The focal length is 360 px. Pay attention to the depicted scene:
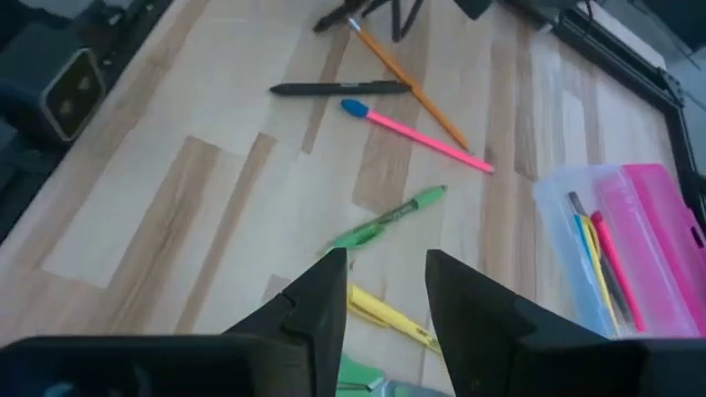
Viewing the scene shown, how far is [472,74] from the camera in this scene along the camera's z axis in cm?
42.0

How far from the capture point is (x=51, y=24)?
22.0 cm

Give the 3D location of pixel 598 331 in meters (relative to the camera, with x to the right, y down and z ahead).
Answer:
(0.233, 0.124, 0.339)

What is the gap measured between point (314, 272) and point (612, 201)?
1.543ft

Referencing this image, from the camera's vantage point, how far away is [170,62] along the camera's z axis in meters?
0.262

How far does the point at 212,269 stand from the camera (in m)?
0.230

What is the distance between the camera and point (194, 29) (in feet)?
0.918

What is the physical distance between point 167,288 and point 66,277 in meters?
0.051

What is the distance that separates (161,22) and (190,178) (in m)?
0.128

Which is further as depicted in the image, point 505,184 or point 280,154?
point 505,184

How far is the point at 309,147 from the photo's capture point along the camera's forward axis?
291 mm

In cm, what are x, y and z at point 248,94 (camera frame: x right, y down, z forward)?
(-8.3, -8.5, 28.2)

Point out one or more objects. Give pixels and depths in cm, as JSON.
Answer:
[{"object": "yellow pen", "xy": [388, 317], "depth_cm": 26.4}, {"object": "green pen", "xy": [388, 222], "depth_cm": 29.7}, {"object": "pink pen", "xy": [418, 133], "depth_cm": 34.3}]

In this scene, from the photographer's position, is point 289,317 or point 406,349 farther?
point 406,349

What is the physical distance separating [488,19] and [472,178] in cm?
25.3

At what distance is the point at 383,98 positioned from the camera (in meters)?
0.345

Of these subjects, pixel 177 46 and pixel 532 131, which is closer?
pixel 177 46

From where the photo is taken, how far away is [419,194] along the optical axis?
12.78 inches
